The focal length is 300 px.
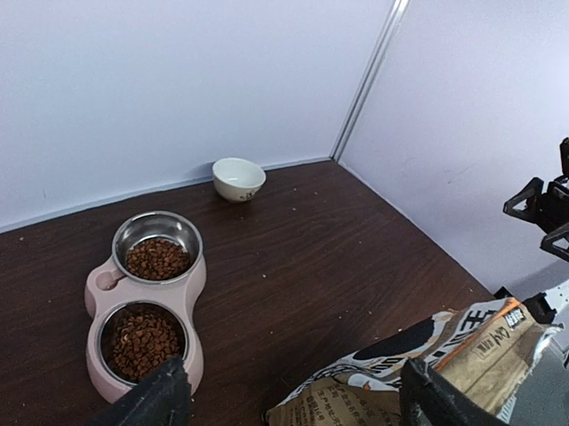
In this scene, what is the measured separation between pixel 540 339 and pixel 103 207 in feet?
2.25

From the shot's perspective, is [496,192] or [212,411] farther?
[496,192]

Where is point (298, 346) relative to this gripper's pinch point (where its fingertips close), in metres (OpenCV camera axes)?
(0.008, 0.138, 0.340)

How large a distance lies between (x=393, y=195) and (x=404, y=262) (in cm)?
31.6

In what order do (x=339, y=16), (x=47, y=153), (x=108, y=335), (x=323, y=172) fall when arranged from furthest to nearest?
1. (x=323, y=172)
2. (x=339, y=16)
3. (x=47, y=153)
4. (x=108, y=335)

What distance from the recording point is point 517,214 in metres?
0.34

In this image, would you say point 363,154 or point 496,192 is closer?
point 496,192

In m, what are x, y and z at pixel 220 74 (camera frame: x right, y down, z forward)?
(-0.149, -0.306, 0.556)

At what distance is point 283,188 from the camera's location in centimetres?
75.6

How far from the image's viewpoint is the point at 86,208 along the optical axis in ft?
1.68

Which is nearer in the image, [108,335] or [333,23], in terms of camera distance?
[108,335]

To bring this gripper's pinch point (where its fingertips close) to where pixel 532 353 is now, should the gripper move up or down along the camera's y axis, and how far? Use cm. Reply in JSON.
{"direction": "down", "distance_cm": 5.0}

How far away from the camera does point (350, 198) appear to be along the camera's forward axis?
2.699 feet

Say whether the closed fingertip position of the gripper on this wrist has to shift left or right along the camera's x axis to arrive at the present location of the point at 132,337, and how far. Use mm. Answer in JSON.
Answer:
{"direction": "left", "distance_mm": 202}

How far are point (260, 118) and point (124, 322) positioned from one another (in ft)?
1.83

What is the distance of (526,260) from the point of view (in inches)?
25.35

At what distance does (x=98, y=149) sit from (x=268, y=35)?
42.4 centimetres

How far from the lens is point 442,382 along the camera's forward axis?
0.07 metres

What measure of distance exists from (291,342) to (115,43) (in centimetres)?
56.6

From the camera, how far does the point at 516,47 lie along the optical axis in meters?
0.53

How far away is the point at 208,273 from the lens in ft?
1.60

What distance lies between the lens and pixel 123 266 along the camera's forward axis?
1.256 feet

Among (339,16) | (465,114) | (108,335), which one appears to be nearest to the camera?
(108,335)

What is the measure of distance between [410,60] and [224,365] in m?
0.90

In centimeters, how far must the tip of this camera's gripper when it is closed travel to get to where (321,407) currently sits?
19.1

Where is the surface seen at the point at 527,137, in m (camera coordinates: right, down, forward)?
(0.599, -0.217, 0.579)

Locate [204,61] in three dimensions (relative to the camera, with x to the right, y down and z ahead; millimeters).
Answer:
(-173, -315, 513)
